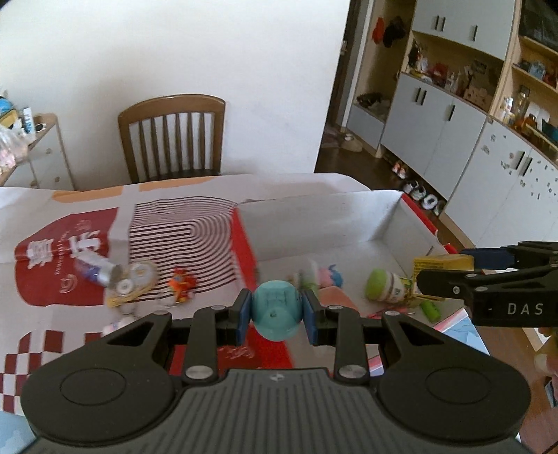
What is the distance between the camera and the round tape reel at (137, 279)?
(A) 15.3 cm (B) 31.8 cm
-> B
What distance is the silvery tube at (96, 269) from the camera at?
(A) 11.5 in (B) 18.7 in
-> A
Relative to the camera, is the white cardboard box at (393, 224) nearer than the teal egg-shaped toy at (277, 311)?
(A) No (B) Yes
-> A
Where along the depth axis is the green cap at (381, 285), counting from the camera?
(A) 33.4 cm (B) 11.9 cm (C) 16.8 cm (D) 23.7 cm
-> A
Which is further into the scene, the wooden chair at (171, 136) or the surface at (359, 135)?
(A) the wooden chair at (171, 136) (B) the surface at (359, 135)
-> B
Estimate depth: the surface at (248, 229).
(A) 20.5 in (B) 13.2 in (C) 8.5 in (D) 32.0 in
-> B
